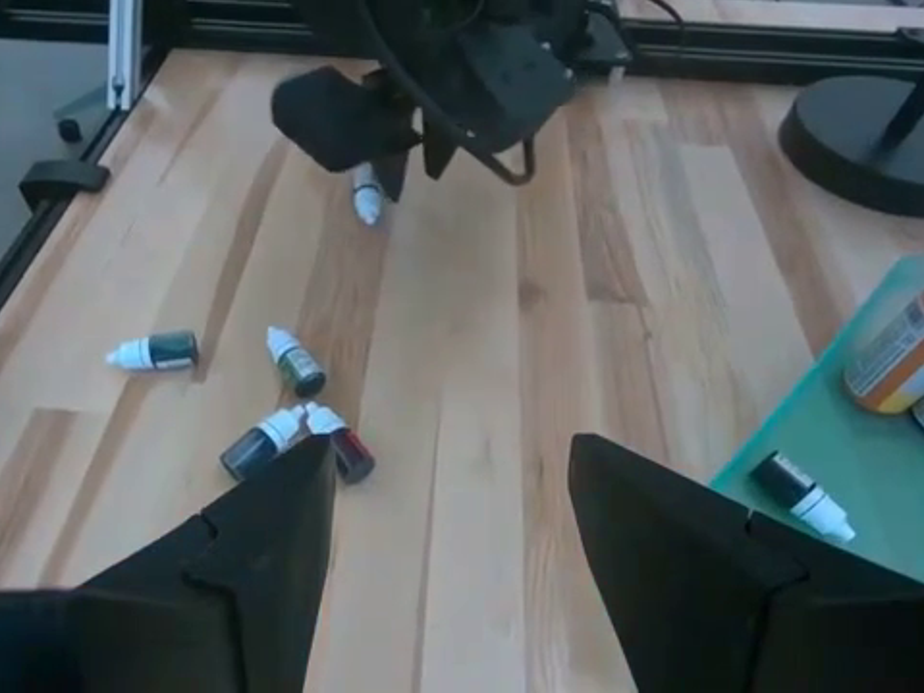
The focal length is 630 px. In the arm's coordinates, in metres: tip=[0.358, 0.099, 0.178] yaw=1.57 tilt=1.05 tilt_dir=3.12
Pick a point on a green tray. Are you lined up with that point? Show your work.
Green tray: at (917, 489)
Where the gripper would land if lowered vertically: (403, 692)
Error right in the picture ≈ 0.263 m
Error up in the picture ≈ 0.092 m
Picture right, in the arm's axes = (cos(yaw), sin(yaw)) = (cos(1.57), sin(1.57)) = (0.001, 1.000)
Picture up, in the arm's axes = (-sin(yaw), cos(yaw)) = (-1.000, 0.001)
Move = error right × picture right + error up × picture up = 0.263 × (0.001, 1.000) + 0.092 × (-1.000, 0.001) = (-0.092, 0.263) m
Goal = tip + move = (0.358, 0.099) + (-0.092, 0.263) = (0.266, 0.362) m
Distance to move = √((-0.092)² + 0.263²) = 0.279 m
Lined up (within 0.02 m)? 0.279 ≥ 0.02, so no
